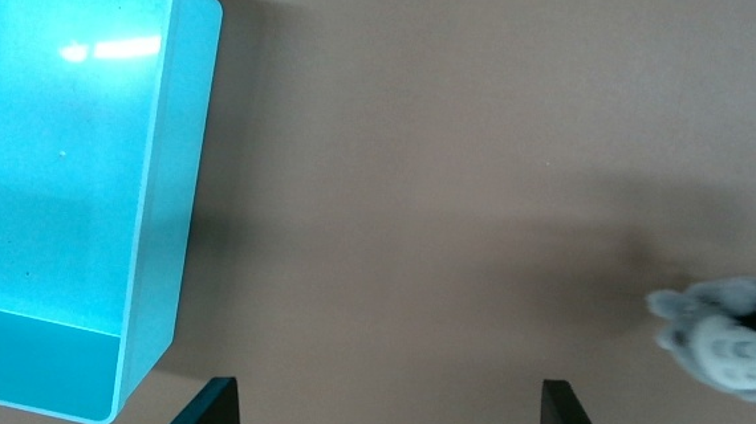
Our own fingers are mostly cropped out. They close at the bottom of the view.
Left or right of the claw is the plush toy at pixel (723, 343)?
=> Right.
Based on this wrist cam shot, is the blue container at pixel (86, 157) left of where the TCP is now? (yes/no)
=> Yes.
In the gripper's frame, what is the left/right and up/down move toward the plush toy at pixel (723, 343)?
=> Right by 0.194 m, then down by 0.029 m.
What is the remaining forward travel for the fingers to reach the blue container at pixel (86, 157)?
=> 0.262 m.
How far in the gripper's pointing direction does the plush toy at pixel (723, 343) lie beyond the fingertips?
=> 0.145 m.
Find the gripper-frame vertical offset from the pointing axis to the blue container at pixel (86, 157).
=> Up by 0.087 m.
